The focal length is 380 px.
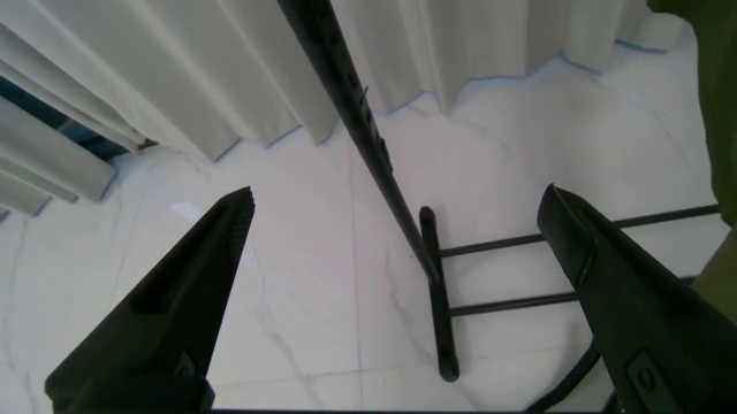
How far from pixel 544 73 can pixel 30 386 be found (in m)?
1.74

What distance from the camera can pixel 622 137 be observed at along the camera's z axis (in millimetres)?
912

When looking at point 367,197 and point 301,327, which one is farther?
point 367,197

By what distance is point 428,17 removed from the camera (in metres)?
0.91

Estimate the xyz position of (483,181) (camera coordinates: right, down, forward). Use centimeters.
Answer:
(30.5, -7.2, 96.9)

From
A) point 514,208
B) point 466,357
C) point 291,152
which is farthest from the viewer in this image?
point 291,152

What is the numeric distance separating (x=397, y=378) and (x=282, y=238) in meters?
0.49

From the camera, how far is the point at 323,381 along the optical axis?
33.13 inches

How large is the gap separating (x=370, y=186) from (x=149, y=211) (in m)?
0.80

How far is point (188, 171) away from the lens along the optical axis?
132.1 cm

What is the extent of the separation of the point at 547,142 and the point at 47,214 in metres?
1.78

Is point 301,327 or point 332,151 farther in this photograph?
point 332,151

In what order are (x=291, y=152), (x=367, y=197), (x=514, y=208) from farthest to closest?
1. (x=291, y=152)
2. (x=367, y=197)
3. (x=514, y=208)

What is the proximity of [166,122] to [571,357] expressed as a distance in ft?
4.05

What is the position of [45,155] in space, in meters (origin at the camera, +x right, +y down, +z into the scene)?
(-1.076, -0.180, 1.246)

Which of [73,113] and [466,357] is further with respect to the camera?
[73,113]

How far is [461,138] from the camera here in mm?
1055

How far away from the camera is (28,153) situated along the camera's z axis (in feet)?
3.97

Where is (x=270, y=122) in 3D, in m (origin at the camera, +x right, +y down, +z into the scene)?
(-0.306, -0.278, 1.201)

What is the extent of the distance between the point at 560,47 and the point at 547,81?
0.10 metres

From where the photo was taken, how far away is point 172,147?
130.3 centimetres

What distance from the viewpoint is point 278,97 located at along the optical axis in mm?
1132

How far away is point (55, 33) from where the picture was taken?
3.017 feet
